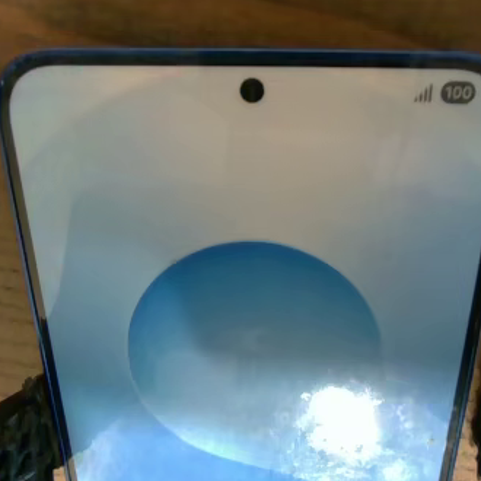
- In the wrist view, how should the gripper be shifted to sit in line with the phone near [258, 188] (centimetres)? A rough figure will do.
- left by 0 centimeters, up by 5 centimeters
